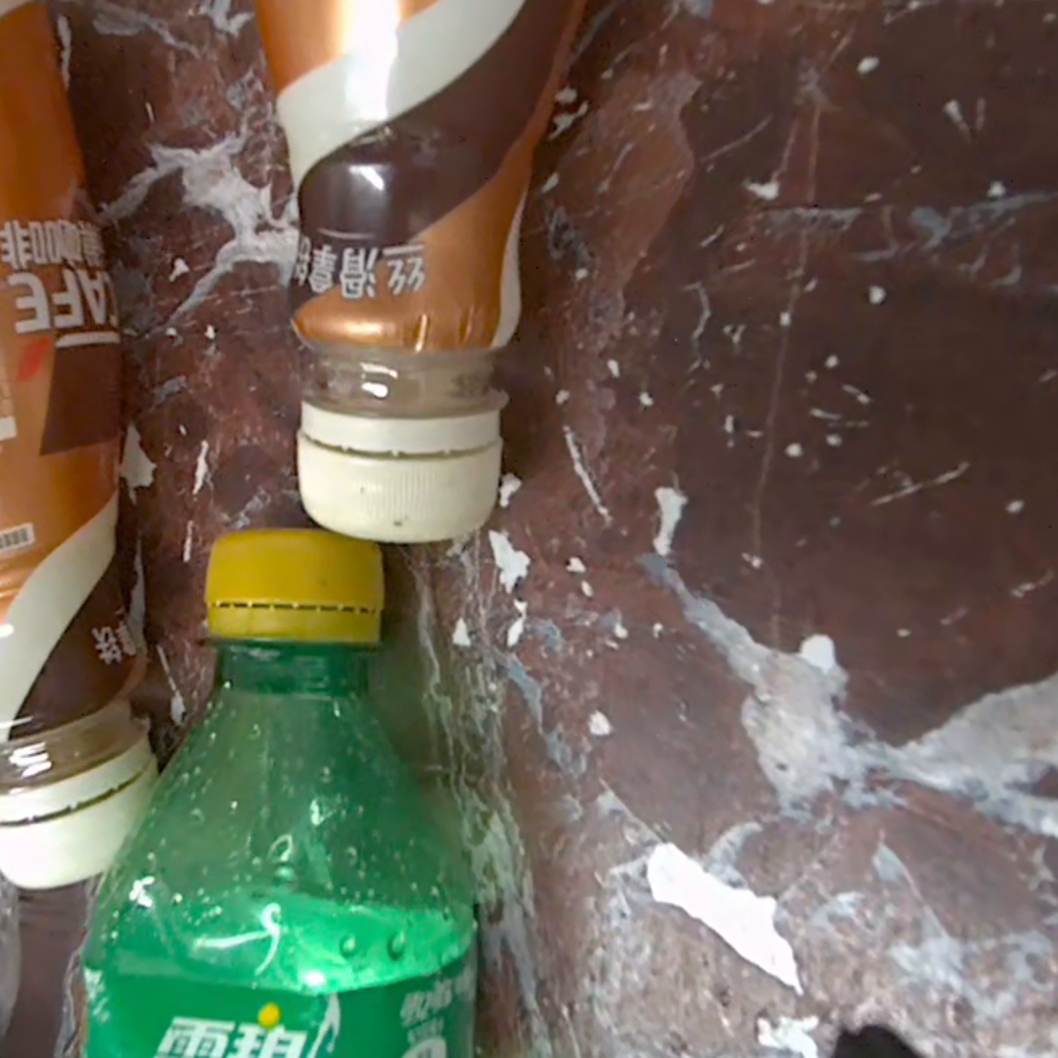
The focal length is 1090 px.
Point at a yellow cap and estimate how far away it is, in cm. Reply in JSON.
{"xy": [291, 580], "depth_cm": 17.6}
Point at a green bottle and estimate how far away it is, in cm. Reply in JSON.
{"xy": [280, 963], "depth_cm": 15.6}
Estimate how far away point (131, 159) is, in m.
0.221
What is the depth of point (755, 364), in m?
0.168
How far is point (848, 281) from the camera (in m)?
0.161
